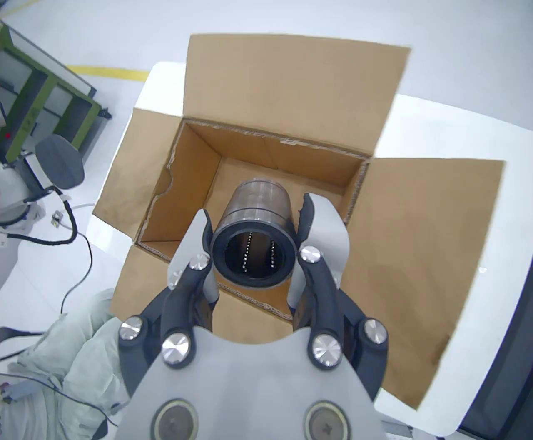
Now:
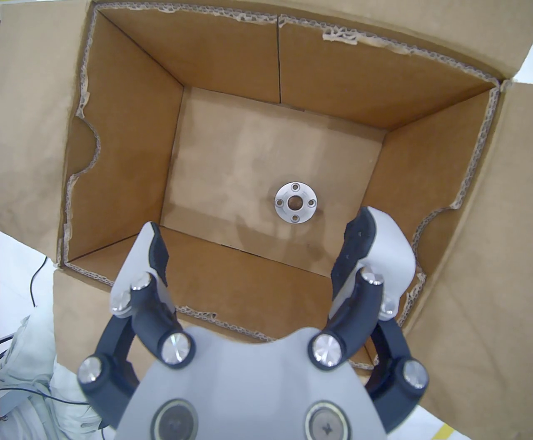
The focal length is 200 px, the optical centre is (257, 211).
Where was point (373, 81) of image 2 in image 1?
[312, 159]
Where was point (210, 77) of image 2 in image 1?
[236, 152]
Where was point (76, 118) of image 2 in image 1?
[165, 168]
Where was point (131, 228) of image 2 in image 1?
[174, 235]
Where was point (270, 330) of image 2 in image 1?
[245, 294]
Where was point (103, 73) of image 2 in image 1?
[182, 149]
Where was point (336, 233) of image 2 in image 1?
hidden
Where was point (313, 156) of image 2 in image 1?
[296, 200]
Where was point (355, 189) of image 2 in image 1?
hidden
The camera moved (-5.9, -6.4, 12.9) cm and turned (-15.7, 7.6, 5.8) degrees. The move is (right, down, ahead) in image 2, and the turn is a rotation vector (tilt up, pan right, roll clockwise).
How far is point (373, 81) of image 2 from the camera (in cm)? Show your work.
In image 1: (312, 159)
Lens distortion: too large to triangulate
Estimated depth ≈ 14.7 cm
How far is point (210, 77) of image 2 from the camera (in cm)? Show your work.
In image 1: (236, 152)
Lens distortion: small
Corrected for the turn = (236, 152) rotated by (15.7, -7.6, -5.8) degrees = (194, 87)
Shift in x = 194 − 210 = -16 px
Pixels from centre = 194 − 257 = -63 px
Depth = (focal length × move right − pixels from centre × move ahead) / shift = (200 × (-5.9) − (-63) × 12.9) / (-16) = (-1180 − (-812.7)) / (-16) = -367.3 / (-16) = 23.0 cm
